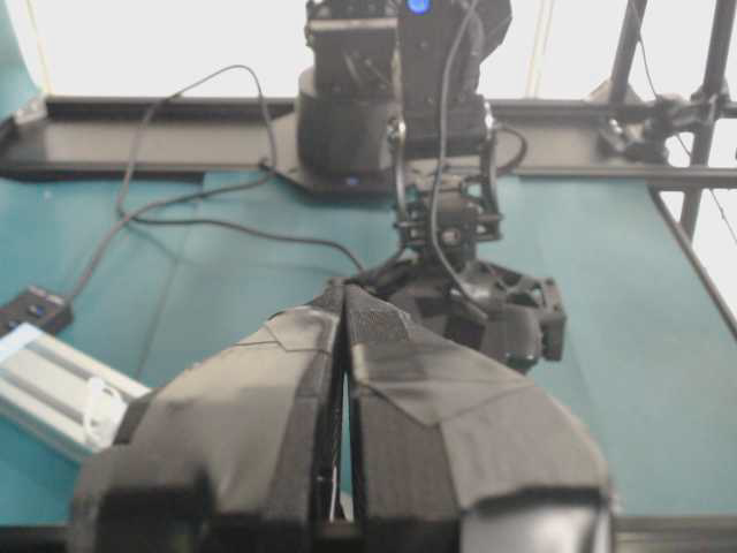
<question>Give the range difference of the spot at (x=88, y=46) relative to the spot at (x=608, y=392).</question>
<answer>~930 mm.</answer>
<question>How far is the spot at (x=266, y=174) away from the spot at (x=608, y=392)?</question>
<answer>~412 mm.</answer>
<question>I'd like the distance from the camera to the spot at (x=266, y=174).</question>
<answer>~773 mm.</answer>
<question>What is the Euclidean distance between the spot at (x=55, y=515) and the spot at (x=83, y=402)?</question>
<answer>~74 mm.</answer>
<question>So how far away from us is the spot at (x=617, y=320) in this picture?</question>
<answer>~598 mm.</answer>
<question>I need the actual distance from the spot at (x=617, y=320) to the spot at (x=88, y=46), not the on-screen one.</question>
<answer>~1245 mm.</answer>
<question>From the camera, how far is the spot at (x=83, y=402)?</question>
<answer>~484 mm.</answer>
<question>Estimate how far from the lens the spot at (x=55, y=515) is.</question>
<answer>~444 mm.</answer>
